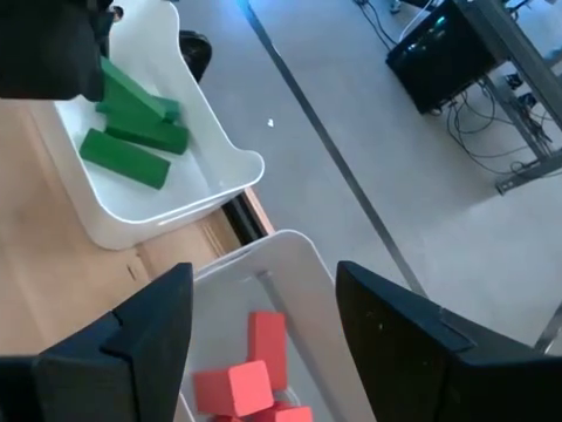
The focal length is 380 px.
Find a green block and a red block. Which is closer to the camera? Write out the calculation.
Green block: pixel (107, 151), depth ≈ 32.4 cm
Red block: pixel (232, 388), depth ≈ 24.2 cm
Comparison: 24.2 < 32.4
Closer to the camera: red block
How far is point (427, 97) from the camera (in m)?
2.400
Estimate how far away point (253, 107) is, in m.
1.693
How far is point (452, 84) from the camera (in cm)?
227.0
